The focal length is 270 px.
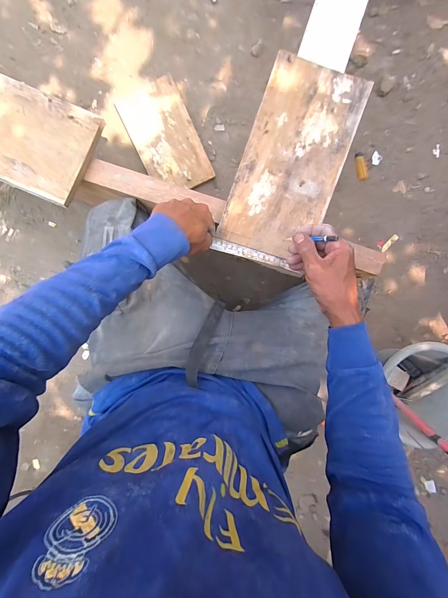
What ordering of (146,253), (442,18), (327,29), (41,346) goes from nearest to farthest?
(41,346), (146,253), (327,29), (442,18)

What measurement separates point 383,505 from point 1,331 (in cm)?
44.4

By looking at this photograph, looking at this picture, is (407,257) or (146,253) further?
(407,257)

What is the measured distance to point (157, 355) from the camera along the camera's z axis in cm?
49.7

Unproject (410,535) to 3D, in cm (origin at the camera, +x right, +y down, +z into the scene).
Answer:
(19.7, 24.9, 28.6)

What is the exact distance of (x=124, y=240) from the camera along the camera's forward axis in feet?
1.114

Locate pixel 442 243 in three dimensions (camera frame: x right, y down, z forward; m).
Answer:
(0.635, -0.162, 0.790)

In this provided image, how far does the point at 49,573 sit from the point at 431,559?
34.7 centimetres

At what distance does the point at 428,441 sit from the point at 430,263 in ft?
1.581

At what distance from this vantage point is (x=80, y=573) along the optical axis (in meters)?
0.160

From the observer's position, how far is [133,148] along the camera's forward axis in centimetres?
74.8

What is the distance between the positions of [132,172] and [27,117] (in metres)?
0.195

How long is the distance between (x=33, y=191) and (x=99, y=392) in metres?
0.371

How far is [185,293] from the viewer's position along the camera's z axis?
1.778 ft

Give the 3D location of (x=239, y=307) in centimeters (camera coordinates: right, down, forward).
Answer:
(4.7, 2.5, 81.4)

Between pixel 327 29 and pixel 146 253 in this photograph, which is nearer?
pixel 146 253

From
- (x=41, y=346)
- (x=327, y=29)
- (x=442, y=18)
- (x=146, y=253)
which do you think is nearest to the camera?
(x=41, y=346)

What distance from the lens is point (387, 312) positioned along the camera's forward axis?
31.58 inches

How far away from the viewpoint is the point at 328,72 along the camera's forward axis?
1.508 feet

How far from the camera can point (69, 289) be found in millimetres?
297

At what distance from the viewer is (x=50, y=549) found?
171mm

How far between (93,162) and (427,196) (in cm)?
86.1

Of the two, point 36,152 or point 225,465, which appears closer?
point 225,465
